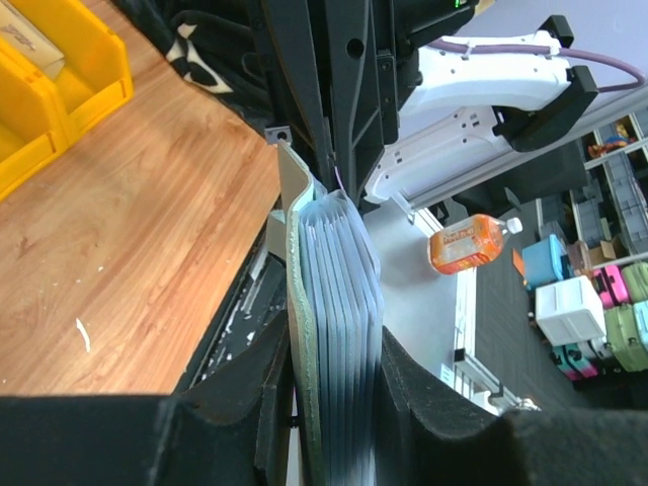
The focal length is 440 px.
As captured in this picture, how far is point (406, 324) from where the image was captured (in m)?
0.832

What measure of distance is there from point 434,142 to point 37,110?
43.0 cm

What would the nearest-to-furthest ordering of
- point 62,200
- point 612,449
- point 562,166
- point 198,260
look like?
point 612,449 → point 62,200 → point 198,260 → point 562,166

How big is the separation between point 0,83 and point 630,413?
1.701ft

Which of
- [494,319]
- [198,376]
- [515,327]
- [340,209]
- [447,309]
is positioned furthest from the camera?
[515,327]

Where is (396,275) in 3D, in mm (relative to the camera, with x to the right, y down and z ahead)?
(142, 65, 858)

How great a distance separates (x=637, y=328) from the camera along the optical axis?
3566mm

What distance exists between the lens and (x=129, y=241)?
1.609 ft

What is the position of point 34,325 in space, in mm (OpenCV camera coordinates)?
(-264, 75, 400)

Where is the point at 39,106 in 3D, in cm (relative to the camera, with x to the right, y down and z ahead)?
(-26.9, -12.9, 41.5)

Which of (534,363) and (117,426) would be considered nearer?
(117,426)

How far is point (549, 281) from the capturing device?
3855 mm

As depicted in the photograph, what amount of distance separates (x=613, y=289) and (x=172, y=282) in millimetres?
4356

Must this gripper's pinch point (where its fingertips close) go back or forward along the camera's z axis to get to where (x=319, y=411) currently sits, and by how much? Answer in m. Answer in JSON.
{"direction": "back", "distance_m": 0.057}

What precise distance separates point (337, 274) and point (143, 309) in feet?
1.427

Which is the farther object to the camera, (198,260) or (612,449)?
(198,260)

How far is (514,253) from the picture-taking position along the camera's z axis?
4.003 m

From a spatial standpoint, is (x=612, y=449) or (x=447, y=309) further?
(x=447, y=309)

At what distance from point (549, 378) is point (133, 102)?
157.30 inches

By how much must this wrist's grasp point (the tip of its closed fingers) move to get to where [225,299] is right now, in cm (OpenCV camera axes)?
(-12.7, 5.1, 40.7)

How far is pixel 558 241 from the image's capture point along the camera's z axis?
13.442 feet

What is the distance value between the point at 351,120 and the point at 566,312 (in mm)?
3999

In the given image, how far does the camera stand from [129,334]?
457 millimetres

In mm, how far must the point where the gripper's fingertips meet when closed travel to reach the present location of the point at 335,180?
63

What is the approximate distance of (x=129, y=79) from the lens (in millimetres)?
520

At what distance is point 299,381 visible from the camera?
0.304 feet

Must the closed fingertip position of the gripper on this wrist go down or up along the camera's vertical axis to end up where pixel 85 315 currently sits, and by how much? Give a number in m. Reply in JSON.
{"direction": "down", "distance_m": 0.052}
